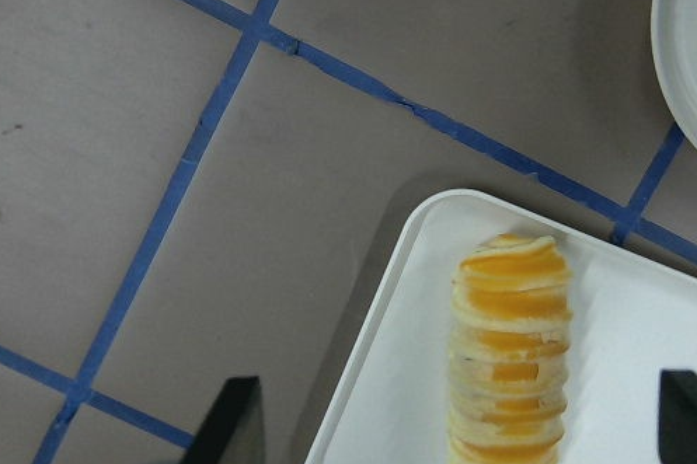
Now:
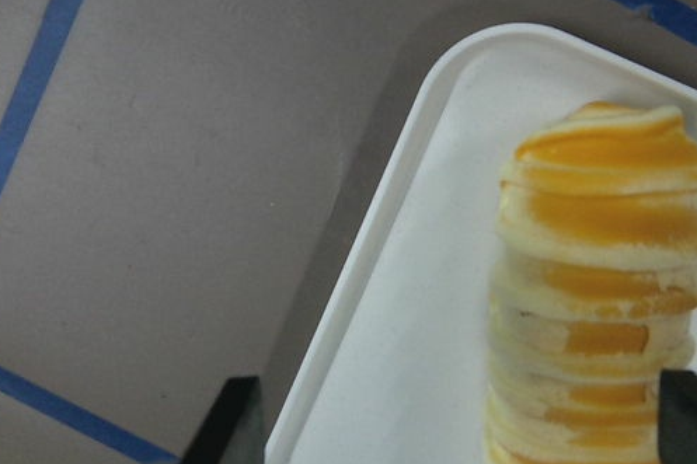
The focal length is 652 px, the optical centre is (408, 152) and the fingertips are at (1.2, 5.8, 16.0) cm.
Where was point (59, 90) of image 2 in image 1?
[177, 227]
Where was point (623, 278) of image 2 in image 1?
[521, 337]
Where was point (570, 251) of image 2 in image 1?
[491, 323]
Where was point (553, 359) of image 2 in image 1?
[485, 385]
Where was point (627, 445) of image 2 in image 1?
[530, 433]
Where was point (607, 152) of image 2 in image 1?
[510, 266]
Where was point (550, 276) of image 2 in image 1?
[481, 337]
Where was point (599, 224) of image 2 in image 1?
[507, 307]
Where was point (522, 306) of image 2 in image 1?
[466, 354]
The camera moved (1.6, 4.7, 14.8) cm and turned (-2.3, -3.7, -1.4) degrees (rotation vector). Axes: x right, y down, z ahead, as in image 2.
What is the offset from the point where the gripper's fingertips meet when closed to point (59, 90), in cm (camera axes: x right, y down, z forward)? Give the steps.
Match in image 1: (177, 227)
Lens distortion: small
Without the rotation = (177, 227) rotated by (2.3, 3.7, 1.4) degrees = (223, 194)
Shift in x = 223 - 59 = 164 px
Pixels from centre = 223 - 408 = -185 px
Depth = (focal length * move right - pixels from centre * move ahead) / shift = (652 * 1.6 - (-185) * 14.8) / 164 = (1043.2 - (-2738)) / 164 = 3781.2 / 164 = 23.1 cm
Right of the camera = (x - centre x) * depth / focal length = (59 - 408) * 23.1 / 652 = -12.4 cm
Down from the camera = (y - centre y) * depth / focal length = (90 - 152) * 23.1 / 652 = -2.2 cm
From the fingertips = (right, down, depth) - fingertips = (-12.4, -2.2, 23.1) - (1.2, 5.8, 16.0) = (-13.6, -8.0, 7.1) cm
Would the fingertips close on that exact spot? no
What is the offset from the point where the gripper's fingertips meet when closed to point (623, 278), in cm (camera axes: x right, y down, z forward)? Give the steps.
Match in image 1: (521, 337)
Lens distortion: small
Without the rotation = (521, 337) rotated by (2.3, 3.7, 1.4) degrees = (559, 314)
Shift in x = 559 - 623 = -64 px
Pixels from centre = 559 - 408 = 151 px
Depth = (focal length * move right - pixels from centre * move ahead) / shift = (652 * 1.6 - 151 * 14.8) / (-64) = (1043.2 - 2234.8) / (-64) = -1191.6 / (-64) = 18.6 cm
Right of the camera = (x - centre x) * depth / focal length = (623 - 408) * 18.6 / 652 = 6.1 cm
Down from the camera = (y - centre y) * depth / focal length = (278 - 152) * 18.6 / 652 = 3.6 cm
From the fingertips = (right, down, depth) - fingertips = (6.1, 3.6, 18.6) - (1.2, 5.8, 16.0) = (4.9, -2.2, 2.6) cm
Would the fingertips close on that exact spot? no
